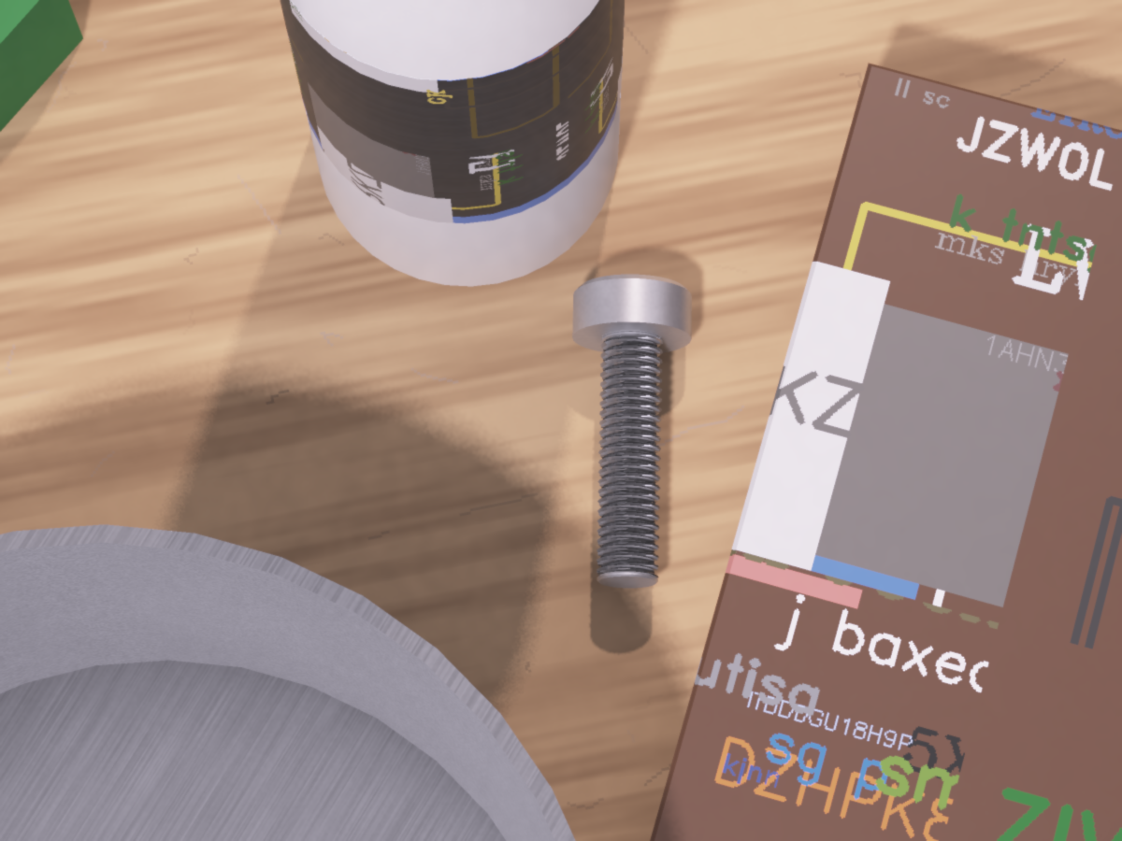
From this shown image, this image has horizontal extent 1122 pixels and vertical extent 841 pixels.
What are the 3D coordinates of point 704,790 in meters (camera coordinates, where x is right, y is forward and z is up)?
(0.025, 0.591, -0.065)

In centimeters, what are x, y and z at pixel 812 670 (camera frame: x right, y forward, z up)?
(4.5, 59.6, -4.5)

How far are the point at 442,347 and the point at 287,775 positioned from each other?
8.9cm

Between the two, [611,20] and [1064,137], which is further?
[1064,137]

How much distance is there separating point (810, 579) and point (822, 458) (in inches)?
0.89

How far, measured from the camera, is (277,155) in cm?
66.1

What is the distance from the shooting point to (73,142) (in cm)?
66.2

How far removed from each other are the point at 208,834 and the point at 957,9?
221 millimetres

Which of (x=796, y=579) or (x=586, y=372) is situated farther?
(x=586, y=372)

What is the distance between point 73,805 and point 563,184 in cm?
14.8

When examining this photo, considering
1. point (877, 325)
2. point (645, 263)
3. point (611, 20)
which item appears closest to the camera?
point (611, 20)

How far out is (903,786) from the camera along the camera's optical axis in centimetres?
59.1

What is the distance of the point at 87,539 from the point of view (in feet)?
1.786

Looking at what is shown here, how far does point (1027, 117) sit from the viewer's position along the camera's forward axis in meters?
0.622

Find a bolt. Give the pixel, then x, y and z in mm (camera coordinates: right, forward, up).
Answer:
(630,410), at (13, 631, 2)

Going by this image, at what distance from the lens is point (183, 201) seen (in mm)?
659

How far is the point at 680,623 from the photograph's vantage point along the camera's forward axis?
637 mm

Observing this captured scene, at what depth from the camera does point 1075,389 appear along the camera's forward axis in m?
0.609
